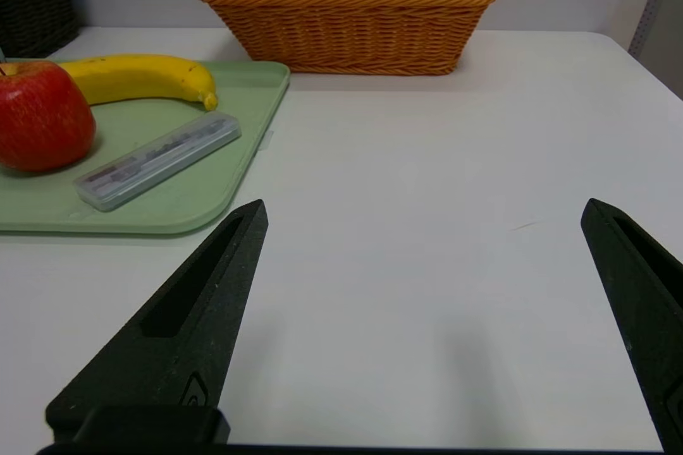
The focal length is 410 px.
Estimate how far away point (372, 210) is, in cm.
28.0
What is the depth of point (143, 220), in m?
0.268
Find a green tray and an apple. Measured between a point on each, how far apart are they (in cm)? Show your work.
Green tray: at (28, 203), depth ≈ 28.2 cm
Apple: at (37, 121), depth ≈ 27.5 cm
Gap in the image plane ≈ 5.7 cm
Depth gap = 28.2 − 27.5 = 0.7 cm
Total distance = √(gap in the image plane² + depth gap²) = √(5.7² + 0.7²) = 5.7 cm
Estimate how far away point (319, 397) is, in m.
0.183
